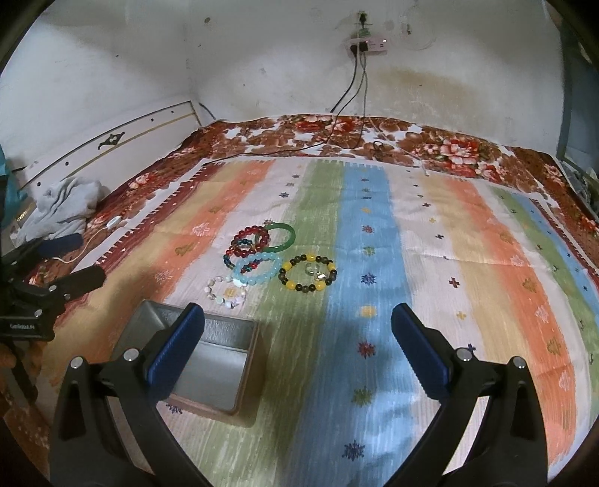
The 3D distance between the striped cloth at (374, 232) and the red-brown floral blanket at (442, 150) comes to 647 mm.
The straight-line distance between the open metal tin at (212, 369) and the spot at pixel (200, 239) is 263 mm.
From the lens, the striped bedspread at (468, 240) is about 368 mm away.
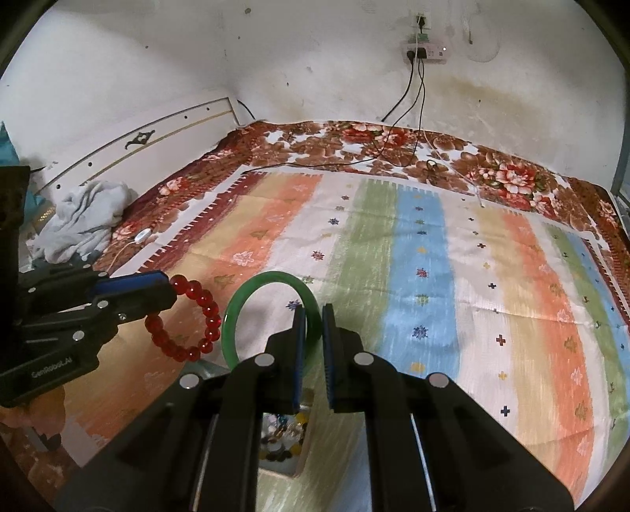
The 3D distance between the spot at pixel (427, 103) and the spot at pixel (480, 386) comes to 1020 mm.
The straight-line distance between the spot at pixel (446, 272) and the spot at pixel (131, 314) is 444 mm.
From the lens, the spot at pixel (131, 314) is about 103 mm away.
